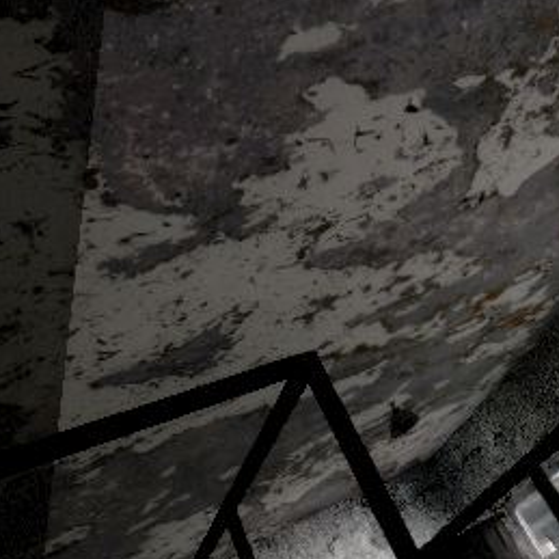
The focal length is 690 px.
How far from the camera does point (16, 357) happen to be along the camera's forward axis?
5.78 m

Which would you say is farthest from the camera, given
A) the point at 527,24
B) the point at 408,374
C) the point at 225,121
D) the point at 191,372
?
the point at 408,374

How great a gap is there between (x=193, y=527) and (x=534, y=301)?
6.65 meters

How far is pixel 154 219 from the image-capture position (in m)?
5.06

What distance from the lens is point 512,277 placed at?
9705 millimetres

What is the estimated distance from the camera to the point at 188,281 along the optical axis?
597 centimetres

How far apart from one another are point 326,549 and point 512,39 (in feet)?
43.2

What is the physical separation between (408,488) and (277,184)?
1337 centimetres

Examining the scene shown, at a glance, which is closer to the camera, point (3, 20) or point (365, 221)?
point (3, 20)

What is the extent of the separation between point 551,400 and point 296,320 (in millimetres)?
8055

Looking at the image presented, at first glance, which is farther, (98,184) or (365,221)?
(365,221)

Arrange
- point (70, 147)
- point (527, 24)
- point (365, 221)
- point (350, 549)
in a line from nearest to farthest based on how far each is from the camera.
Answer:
1. point (70, 147)
2. point (527, 24)
3. point (365, 221)
4. point (350, 549)

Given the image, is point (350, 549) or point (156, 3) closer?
point (156, 3)

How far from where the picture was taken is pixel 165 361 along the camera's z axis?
22.9 ft

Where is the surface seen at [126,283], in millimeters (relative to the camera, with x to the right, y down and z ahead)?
(-1169, -12, 5593)

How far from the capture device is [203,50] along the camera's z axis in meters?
3.92

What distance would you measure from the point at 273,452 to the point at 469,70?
24.1 feet

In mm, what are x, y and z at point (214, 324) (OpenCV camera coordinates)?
(-589, 375, 6822)

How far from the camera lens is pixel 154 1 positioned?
350cm

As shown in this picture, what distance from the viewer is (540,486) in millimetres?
5697

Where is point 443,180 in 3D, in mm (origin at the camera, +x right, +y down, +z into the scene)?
(1588, -972, 6481)

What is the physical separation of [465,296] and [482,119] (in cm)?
398

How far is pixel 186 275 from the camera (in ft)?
19.3
